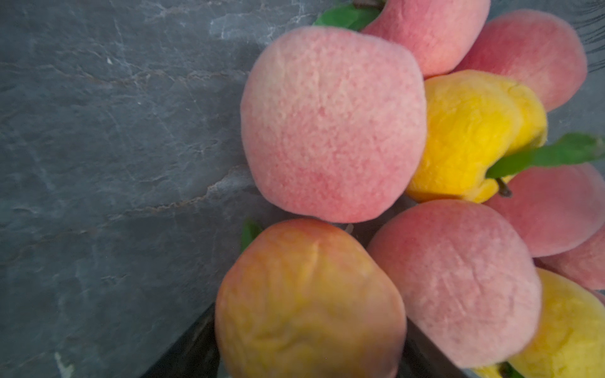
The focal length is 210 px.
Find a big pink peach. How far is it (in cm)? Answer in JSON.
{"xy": [332, 124], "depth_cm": 6.5}
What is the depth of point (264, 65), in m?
0.07
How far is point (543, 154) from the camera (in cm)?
9.4
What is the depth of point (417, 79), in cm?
7.3
